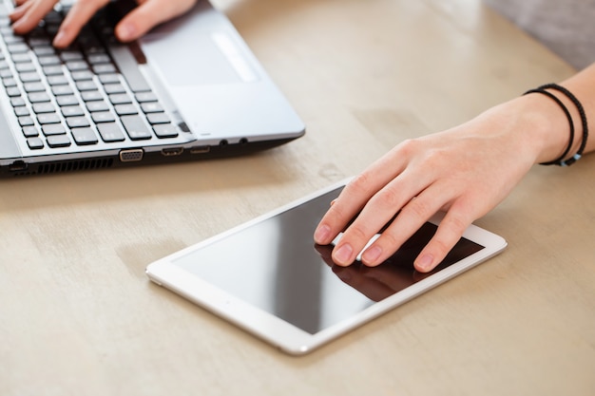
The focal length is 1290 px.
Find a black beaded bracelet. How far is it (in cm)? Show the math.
Pixel: (570, 122)
Edge pixels: (556, 84), (575, 161)
Size in the image = sqrt((575 - 556)^2 + (161 - 84)^2) = 79 px
Physical size: about 6.0 cm
Depth = focal length * physical size / size in the image = 1290 * 6.0 / 79 = 98.0 cm
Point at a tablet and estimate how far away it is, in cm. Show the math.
Pixel: (306, 276)
Edge pixels: (155, 282), (503, 248)
Size in the image = sqrt((503 - 155)^2 + (282 - 248)^2) = 350 px
Physical size: about 21.7 cm
Depth = focal length * physical size / size in the image = 1290 * 21.7 / 350 = 80.0 cm
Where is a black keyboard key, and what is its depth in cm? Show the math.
Pixel: (129, 68)
Edge pixels: (114, 46), (143, 90)
Size in the image = sqrt((143 - 114)^2 + (90 - 46)^2) = 53 px
Physical size: about 4.1 cm
Depth = focal length * physical size / size in the image = 1290 * 4.1 / 53 = 99.8 cm
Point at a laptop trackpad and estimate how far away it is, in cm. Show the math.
Pixel: (198, 59)
Edge pixels: (143, 50), (252, 67)
Size in the image = sqrt((252 - 143)^2 + (67 - 50)^2) = 110 px
Physical size: about 8.7 cm
Depth = focal length * physical size / size in the image = 1290 * 8.7 / 110 = 102.0 cm
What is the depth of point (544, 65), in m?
1.108
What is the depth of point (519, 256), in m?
0.857
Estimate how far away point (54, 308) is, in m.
0.778
